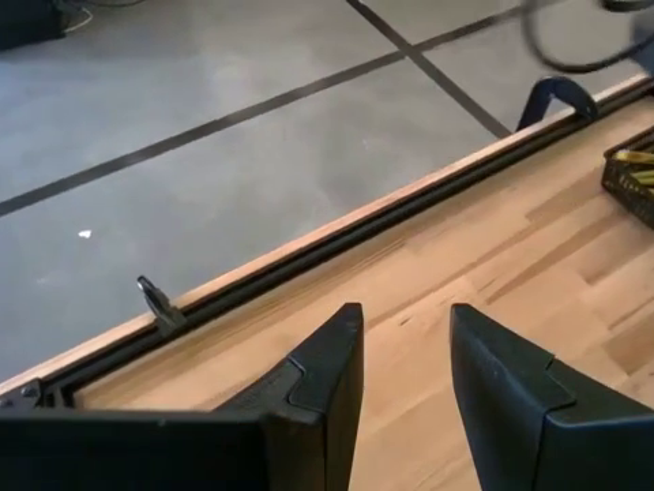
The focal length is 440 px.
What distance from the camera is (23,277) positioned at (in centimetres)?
157.2

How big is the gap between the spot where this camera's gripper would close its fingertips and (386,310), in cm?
36.2

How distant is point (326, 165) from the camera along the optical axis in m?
1.762

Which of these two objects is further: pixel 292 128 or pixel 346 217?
pixel 292 128

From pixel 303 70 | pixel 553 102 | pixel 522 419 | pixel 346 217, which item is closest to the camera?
pixel 522 419

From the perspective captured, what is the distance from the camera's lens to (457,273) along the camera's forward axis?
1.578 feet

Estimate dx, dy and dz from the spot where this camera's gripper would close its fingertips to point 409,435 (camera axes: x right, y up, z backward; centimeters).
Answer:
(5.4, -15.3, -28.5)

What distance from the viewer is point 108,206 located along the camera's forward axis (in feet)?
5.660

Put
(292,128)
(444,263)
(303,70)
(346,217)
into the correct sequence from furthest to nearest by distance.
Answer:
(303,70)
(292,128)
(346,217)
(444,263)

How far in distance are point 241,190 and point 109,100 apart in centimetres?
86.6

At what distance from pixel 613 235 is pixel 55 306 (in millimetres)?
1590

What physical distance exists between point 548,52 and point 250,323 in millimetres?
2274

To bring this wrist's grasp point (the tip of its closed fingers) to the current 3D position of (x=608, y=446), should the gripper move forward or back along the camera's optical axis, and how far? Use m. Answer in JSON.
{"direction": "back", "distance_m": 0.063}

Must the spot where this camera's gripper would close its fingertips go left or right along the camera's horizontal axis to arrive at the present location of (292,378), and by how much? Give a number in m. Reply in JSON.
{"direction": "left", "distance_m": 0.026}

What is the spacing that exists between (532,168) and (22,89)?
7.864 ft

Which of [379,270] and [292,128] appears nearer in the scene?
[379,270]

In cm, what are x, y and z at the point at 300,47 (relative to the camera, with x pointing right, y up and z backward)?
(-12.9, 100.0, -225.0)

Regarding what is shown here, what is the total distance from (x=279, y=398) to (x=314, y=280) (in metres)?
0.430

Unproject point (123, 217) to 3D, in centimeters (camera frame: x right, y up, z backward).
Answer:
(-74.0, 10.2, -169.0)

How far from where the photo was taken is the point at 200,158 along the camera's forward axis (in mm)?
1836

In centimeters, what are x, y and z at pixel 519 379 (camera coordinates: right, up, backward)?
(3.0, -2.1, -6.5)

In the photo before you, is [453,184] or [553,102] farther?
[553,102]

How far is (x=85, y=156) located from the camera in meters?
1.888

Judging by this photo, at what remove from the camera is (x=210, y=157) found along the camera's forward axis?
1.833 metres

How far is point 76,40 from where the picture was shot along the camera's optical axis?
237.9cm

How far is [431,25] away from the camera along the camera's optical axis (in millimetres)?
2304

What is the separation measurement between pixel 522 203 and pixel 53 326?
1.470 metres
